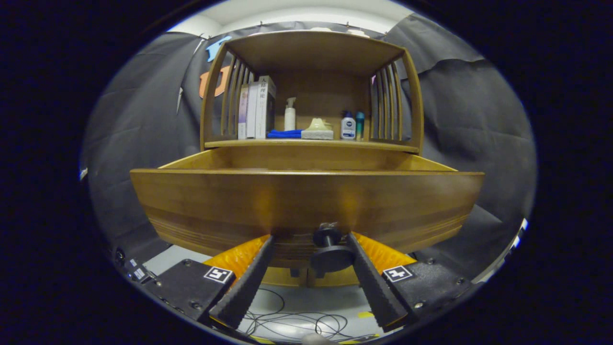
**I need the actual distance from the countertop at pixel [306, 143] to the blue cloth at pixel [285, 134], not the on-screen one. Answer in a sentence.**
A string stretched from the countertop at pixel [306, 143] to the blue cloth at pixel [285, 134] would measure 223 mm.

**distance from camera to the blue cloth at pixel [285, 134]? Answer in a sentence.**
The blue cloth at pixel [285, 134] sits 502 mm from the camera.

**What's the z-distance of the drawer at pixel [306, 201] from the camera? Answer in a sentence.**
The distance between the lens and the drawer at pixel [306, 201] is 127 mm.

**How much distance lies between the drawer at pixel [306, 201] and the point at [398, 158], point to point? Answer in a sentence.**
Measured point to point, the drawer at pixel [306, 201] and the point at [398, 158] are 334 mm apart.

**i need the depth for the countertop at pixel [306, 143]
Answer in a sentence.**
The scene depth at the countertop at pixel [306, 143] is 310 mm.

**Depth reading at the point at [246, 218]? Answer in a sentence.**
The range from the camera to the point at [246, 218] is 131 mm.

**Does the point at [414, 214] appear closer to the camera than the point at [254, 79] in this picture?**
yes

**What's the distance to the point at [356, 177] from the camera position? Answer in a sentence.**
The z-distance from the camera to the point at [356, 177] is 122 mm.

